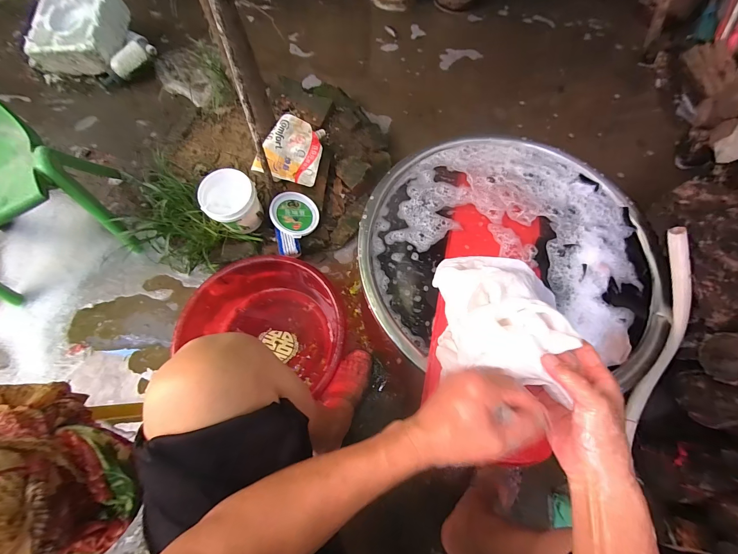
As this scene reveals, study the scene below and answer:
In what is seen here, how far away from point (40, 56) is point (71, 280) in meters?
0.876

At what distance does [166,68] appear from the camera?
1119 mm

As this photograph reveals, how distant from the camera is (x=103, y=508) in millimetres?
385

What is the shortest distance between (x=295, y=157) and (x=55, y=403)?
685 millimetres

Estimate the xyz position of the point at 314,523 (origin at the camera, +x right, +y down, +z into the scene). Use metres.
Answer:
(-0.046, 0.208, 0.263)

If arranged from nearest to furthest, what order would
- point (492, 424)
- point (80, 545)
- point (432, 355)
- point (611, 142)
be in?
point (492, 424) → point (80, 545) → point (432, 355) → point (611, 142)

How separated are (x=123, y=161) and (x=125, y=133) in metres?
0.133

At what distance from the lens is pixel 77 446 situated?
0.373 m

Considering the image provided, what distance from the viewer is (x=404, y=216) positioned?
703 millimetres

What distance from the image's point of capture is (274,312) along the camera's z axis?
0.826 m

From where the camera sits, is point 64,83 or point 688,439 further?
point 64,83

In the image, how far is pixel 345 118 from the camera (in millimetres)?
990

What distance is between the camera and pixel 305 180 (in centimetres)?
83.1

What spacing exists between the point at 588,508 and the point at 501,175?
0.663m

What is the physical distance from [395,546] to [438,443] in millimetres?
469

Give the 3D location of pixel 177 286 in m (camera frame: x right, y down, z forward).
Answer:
(-0.511, 0.026, 0.829)

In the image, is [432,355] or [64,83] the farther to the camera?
[64,83]

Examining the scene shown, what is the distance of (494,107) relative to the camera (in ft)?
3.509

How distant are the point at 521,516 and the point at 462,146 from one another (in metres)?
0.818

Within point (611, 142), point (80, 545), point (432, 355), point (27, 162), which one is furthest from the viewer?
point (611, 142)

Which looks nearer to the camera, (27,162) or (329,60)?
(27,162)

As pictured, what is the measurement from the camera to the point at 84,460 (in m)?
0.371

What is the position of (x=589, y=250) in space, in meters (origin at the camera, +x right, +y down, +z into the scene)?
(0.473, -0.056, 0.667)
